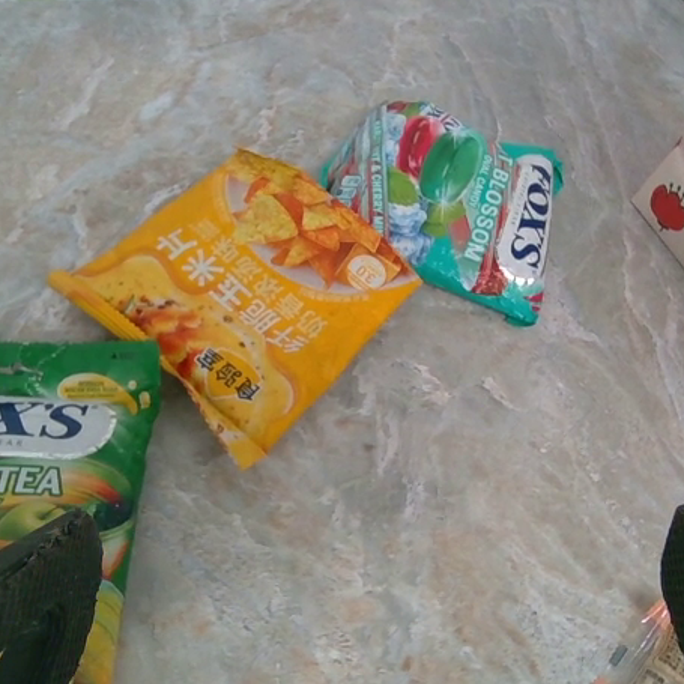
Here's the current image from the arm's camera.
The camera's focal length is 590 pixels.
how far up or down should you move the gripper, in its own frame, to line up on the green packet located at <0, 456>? Down: 2.6 inches.
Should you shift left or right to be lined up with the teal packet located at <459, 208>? Right.
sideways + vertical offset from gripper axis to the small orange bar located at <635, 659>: Right: 4.4 inches; down: 6.6 inches.
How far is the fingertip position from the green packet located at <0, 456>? 7.4 inches.
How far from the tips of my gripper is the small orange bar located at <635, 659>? 8.7 inches.
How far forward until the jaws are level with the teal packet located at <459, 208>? 10.6 inches.
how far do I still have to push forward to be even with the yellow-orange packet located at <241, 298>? 7.8 inches.
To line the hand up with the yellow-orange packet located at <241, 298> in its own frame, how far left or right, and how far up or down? Left: 2.7 inches; down: 1.7 inches.
